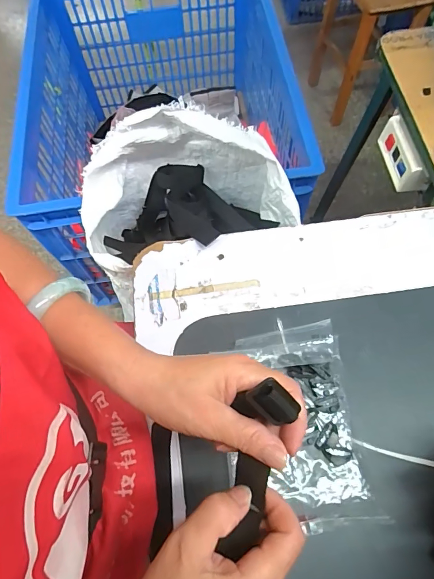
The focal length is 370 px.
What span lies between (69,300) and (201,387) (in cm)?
12.1

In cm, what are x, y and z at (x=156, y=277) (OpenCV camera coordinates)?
(-7.4, -1.4, 45.6)

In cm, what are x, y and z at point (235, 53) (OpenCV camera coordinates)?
(6.2, -79.0, 126.2)

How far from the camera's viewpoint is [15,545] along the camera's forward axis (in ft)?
0.585

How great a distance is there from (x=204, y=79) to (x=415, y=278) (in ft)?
3.892

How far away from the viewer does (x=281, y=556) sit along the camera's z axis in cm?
22.0

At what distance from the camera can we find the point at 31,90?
86.5 centimetres

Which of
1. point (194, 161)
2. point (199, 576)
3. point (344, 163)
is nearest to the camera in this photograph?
point (199, 576)

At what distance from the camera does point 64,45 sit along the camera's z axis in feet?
3.661

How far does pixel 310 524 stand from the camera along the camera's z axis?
335 mm

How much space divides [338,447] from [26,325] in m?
0.310

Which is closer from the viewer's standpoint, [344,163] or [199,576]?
[199,576]

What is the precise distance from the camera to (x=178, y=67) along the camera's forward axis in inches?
50.49

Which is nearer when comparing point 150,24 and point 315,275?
point 315,275

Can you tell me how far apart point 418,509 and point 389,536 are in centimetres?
3.8

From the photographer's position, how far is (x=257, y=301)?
0.442 metres

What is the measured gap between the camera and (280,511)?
0.239 m

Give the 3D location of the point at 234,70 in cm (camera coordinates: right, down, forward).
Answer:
(6.1, -76.0, 130.8)

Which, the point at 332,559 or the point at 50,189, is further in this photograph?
the point at 50,189

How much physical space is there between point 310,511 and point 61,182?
36.07 inches

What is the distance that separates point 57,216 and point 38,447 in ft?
2.069

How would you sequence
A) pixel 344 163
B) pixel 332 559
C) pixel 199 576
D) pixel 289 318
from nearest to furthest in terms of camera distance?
pixel 199 576
pixel 332 559
pixel 289 318
pixel 344 163

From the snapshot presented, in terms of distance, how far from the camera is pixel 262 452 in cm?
23.9
